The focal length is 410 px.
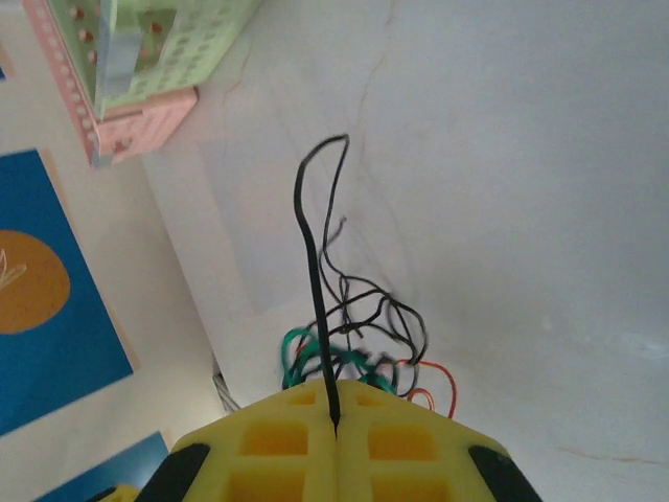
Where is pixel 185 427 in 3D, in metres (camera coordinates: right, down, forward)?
(-0.287, 0.344, 0.797)

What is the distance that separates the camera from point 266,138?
266 mm

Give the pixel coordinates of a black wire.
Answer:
[312, 261]

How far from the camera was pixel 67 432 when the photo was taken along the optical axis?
0.691m

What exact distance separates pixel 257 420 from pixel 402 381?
17.5 cm

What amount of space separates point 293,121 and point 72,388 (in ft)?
2.278

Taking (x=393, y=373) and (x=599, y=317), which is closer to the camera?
(x=599, y=317)

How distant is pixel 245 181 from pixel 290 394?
0.259 meters

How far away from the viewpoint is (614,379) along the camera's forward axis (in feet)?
0.421

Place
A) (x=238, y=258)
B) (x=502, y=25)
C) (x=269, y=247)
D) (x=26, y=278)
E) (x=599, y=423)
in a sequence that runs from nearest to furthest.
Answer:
(x=502, y=25), (x=599, y=423), (x=269, y=247), (x=238, y=258), (x=26, y=278)

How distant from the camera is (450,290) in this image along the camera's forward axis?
176 mm

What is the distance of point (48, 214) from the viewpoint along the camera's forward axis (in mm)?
665

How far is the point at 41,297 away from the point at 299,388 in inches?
29.42

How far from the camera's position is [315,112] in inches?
8.30

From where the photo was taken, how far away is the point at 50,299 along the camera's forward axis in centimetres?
67.1

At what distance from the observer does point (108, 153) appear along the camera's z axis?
35.3cm

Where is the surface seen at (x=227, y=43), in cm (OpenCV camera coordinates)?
(-6.3, -12.5, 24.6)

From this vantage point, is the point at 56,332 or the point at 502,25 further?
the point at 56,332
